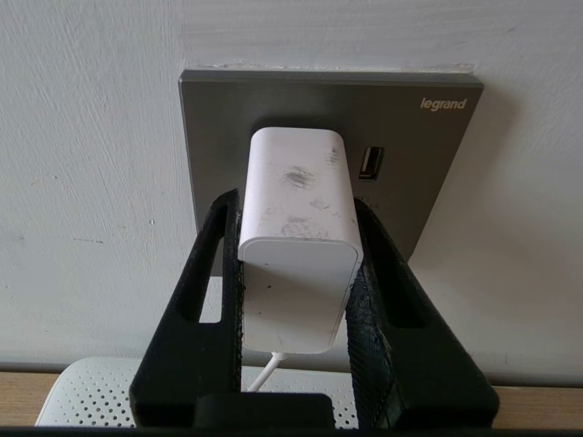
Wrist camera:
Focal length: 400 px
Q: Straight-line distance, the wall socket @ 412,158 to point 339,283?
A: around 5.1 centimeters
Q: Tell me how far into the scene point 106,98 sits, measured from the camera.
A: around 11.9 centimeters
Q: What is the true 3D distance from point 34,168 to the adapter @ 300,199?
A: around 10.2 centimeters
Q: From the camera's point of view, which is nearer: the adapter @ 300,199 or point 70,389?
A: the adapter @ 300,199
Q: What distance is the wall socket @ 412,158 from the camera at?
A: around 12.9 centimeters
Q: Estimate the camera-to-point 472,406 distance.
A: around 7.0 centimeters
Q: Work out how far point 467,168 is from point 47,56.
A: around 14.0 centimeters
